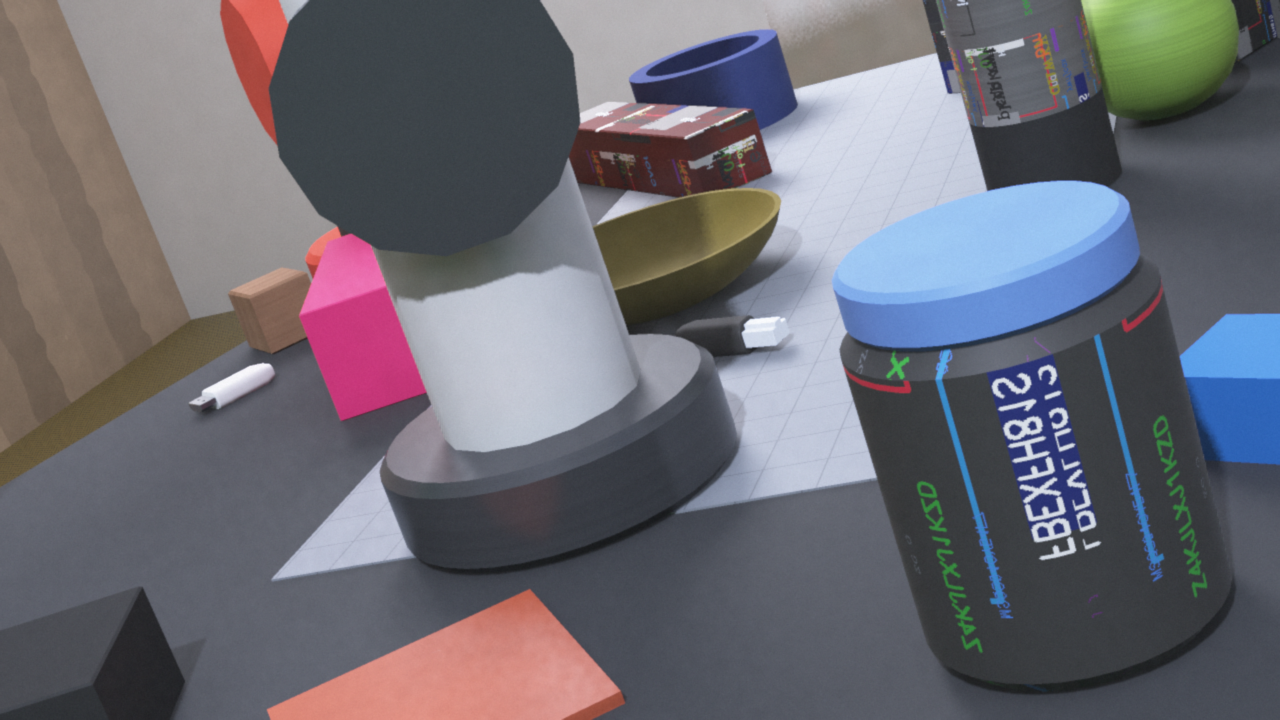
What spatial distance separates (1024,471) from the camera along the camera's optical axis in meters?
0.416

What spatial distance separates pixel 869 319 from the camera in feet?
1.392

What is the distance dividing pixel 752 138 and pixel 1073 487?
613 millimetres

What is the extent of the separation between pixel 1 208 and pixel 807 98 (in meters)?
3.627

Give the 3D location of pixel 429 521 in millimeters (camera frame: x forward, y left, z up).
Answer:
(618, 72, -55)

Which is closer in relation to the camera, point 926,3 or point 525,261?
point 525,261

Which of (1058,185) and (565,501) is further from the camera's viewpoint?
(565,501)

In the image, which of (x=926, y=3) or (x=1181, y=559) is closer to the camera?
(x=1181, y=559)

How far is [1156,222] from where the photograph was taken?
2.424 feet

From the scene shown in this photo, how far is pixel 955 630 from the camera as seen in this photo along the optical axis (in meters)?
0.446

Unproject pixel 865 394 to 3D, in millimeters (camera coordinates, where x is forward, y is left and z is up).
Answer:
(435, -54, -8)

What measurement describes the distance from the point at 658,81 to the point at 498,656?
0.637m

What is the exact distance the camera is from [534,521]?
1.971 feet

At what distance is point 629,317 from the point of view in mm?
808

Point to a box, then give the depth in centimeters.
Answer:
(668, 148), 101.6 centimeters

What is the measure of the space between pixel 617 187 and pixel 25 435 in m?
3.568

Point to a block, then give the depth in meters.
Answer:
[272, 309], 0.991 meters

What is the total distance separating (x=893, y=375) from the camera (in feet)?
1.387

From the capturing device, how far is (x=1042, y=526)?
42.0cm
